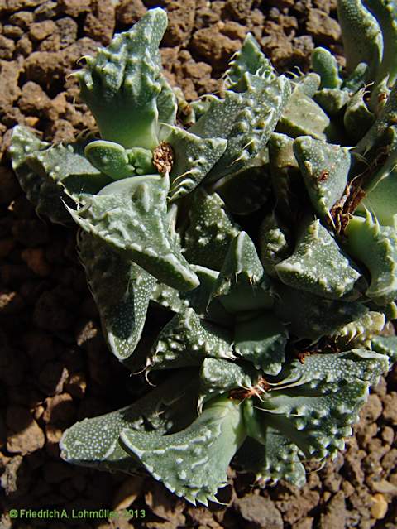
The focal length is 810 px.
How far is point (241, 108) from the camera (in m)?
0.16
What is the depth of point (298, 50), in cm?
21.9
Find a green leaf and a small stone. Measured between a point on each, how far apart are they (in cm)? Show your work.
Green leaf: pixel (126, 83), depth ≈ 15.4 cm
Small stone: pixel (22, 431), depth ≈ 19.0 cm
Difference across the image ≈ 7.9 cm
Depth difference = 19.0 - 15.4 = 3.6 cm
Total distance = √(difference across the image² + depth difference²) = √(7.9² + 3.6²) = 8.7 cm
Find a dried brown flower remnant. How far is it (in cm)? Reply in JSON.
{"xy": [163, 157], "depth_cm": 16.4}
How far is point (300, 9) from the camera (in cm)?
22.7
